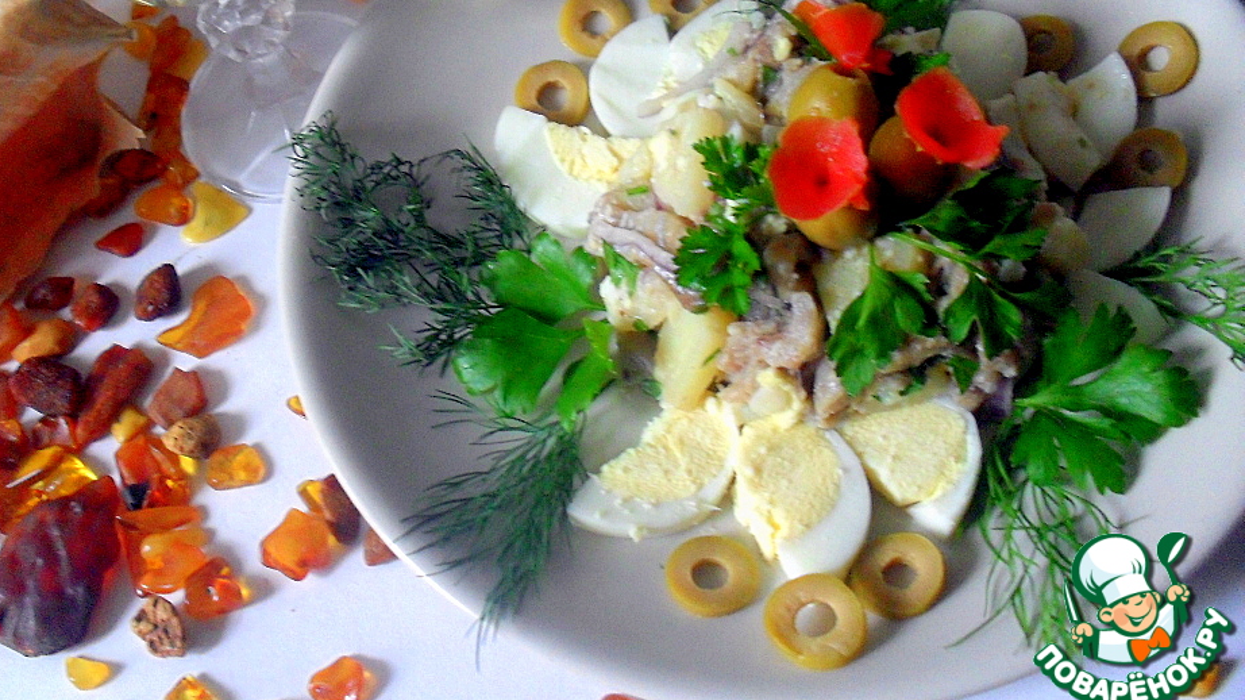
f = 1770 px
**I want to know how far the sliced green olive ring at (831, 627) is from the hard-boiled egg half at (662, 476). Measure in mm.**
49 mm

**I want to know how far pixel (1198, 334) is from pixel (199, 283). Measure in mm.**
244 mm

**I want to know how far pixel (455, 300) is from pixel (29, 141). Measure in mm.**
134 mm

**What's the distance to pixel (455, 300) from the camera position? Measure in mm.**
408 mm

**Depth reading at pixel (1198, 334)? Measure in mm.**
375 mm

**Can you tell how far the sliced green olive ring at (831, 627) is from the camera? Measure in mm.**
363 mm

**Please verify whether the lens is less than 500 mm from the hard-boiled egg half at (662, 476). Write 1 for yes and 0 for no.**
1

